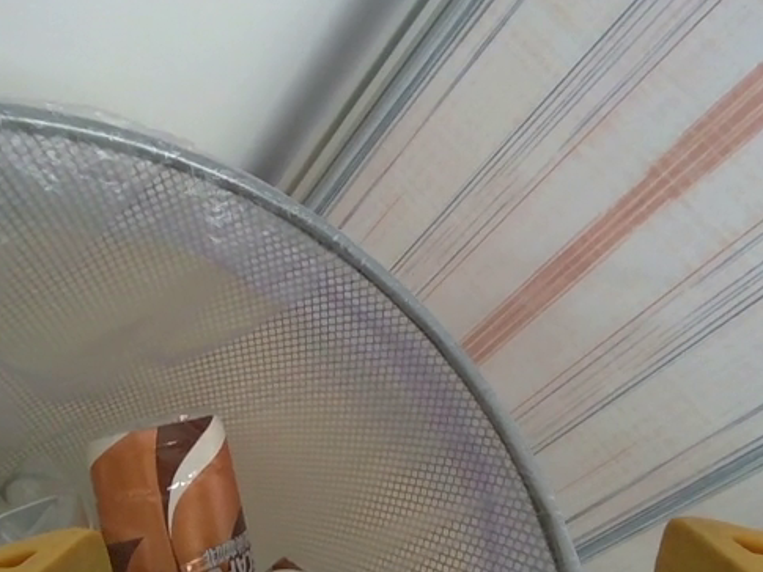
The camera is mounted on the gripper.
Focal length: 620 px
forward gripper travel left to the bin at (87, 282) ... 13.9 centimeters.
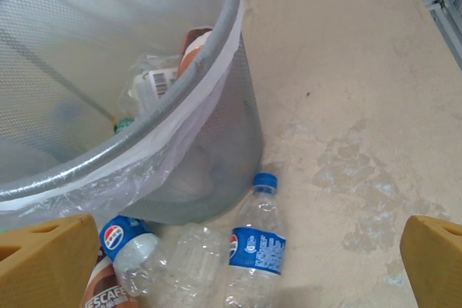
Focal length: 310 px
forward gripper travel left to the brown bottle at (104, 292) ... 14.5 centimeters.
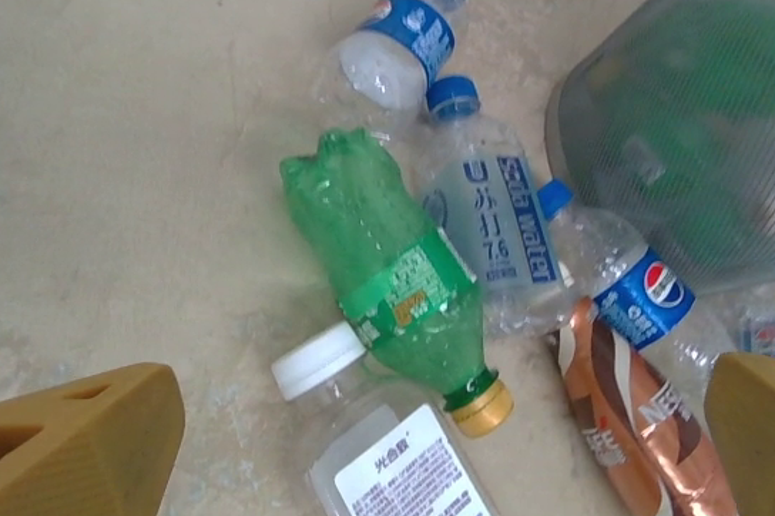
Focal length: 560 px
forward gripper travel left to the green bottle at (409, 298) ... 12.9 centimeters.
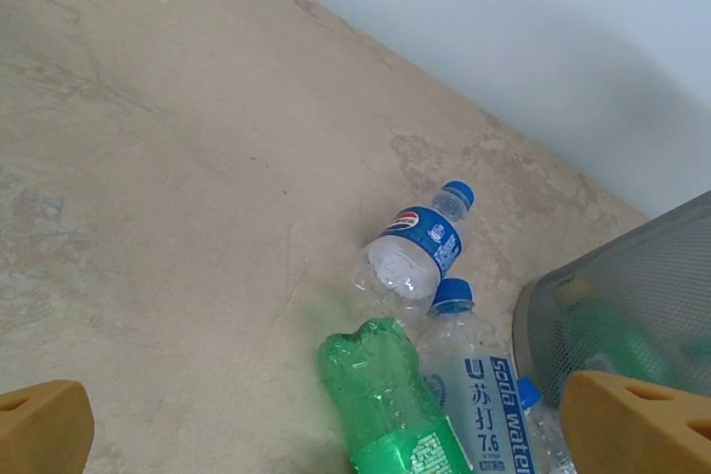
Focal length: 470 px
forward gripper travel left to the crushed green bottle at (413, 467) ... 9.8 centimeters.
